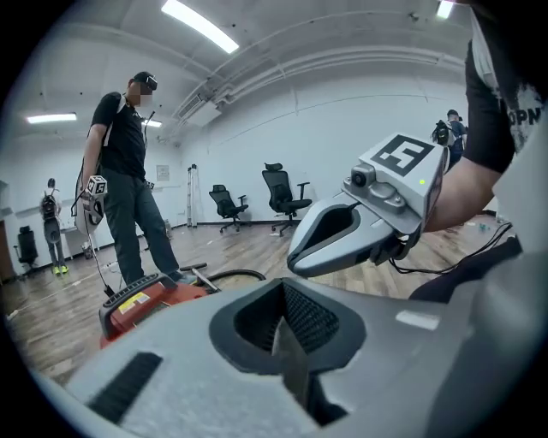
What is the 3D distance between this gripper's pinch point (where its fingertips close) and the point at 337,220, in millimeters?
95

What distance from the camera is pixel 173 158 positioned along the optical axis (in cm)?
381.9

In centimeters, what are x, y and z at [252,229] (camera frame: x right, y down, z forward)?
(-50.9, 25.9, 252.4)

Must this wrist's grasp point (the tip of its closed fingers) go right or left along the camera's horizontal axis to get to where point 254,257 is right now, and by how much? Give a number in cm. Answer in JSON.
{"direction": "left", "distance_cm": 24.3}

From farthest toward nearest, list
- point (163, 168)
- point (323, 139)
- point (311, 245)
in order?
1. point (163, 168)
2. point (323, 139)
3. point (311, 245)

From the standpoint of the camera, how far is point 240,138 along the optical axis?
275.4cm

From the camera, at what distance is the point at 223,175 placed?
318.9 centimetres

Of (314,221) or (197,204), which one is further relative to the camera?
(197,204)

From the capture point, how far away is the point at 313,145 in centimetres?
210.3

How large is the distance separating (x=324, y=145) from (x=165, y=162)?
5.136 meters

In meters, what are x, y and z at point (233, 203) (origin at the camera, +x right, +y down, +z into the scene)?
(-1.100, -0.335, 3.087)

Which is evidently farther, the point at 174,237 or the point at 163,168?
the point at 163,168

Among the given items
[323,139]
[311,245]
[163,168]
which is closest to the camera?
[311,245]

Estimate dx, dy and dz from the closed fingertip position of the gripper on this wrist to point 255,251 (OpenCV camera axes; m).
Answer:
(-0.263, 0.343, 1.332)

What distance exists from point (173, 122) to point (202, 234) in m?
3.677

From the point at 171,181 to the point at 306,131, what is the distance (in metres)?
4.804

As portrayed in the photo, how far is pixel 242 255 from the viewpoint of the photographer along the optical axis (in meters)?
1.361

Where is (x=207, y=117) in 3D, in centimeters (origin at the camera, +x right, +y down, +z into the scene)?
(-184.6, -261.3, 265.7)

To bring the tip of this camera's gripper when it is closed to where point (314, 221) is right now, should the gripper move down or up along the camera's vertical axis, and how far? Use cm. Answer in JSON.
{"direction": "up", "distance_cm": 4.7}

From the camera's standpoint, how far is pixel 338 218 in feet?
0.502

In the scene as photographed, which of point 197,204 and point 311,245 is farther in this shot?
point 197,204

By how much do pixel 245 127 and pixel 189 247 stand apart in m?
2.820

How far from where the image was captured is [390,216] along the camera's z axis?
0.096 m

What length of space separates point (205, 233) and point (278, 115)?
9.946 feet

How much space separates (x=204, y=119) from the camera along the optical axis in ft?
8.838

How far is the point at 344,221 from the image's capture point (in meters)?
0.154

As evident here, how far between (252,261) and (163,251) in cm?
75.9
